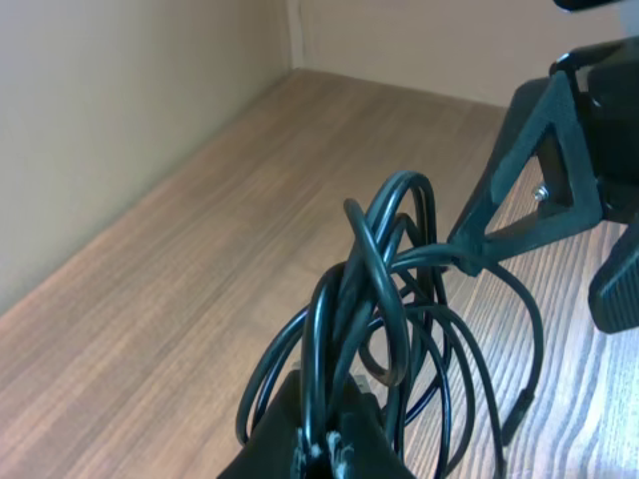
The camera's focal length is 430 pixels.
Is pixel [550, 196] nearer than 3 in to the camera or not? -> no
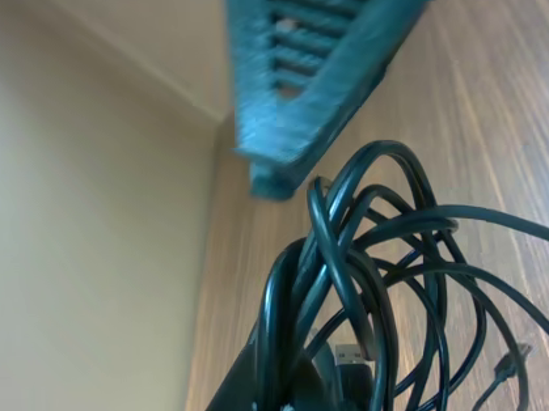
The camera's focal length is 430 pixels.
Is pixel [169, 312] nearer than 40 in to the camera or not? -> yes
